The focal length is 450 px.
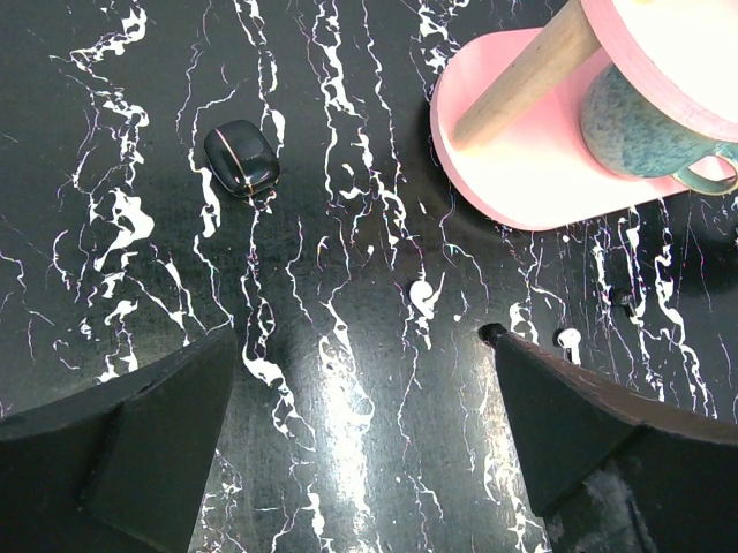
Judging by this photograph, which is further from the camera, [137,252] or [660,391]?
[660,391]

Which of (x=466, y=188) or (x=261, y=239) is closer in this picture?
(x=261, y=239)

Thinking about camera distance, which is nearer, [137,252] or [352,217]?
[137,252]

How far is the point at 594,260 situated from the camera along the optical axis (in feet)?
1.376

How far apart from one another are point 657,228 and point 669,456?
1.519 feet

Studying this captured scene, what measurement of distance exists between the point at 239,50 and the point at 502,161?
9.02 inches

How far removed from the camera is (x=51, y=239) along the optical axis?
0.296m

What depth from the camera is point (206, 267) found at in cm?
32.1

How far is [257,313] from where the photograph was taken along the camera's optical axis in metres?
0.326

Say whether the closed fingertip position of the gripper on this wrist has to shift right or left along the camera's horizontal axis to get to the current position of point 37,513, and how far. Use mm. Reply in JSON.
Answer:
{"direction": "left", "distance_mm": 44}

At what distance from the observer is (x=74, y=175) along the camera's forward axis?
306mm

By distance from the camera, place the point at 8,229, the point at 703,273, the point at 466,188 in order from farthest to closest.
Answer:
the point at 703,273
the point at 466,188
the point at 8,229

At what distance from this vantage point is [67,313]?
29.2 cm

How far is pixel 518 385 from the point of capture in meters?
0.127

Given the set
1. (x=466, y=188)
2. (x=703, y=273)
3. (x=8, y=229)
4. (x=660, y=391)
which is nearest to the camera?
(x=8, y=229)

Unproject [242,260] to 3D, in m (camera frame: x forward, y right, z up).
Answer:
(0.329, -0.094, 0.015)

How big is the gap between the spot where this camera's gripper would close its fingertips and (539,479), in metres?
0.065

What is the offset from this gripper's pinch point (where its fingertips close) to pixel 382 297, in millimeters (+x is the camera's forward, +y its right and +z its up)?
(206, 11, 6)

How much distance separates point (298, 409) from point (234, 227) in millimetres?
141

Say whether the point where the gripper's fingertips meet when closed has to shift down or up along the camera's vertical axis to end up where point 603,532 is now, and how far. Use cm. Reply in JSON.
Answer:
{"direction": "down", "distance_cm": 2.7}

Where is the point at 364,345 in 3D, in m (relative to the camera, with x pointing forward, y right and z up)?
(0.345, -0.004, -0.049)

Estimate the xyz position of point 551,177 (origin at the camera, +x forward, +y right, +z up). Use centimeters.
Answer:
(38.1, 15.4, 8.8)

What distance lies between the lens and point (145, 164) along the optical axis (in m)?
0.320

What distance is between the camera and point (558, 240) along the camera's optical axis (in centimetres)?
41.1

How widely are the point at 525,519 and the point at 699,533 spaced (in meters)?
0.347

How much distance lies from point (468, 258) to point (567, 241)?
106 millimetres

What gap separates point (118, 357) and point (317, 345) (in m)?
0.134
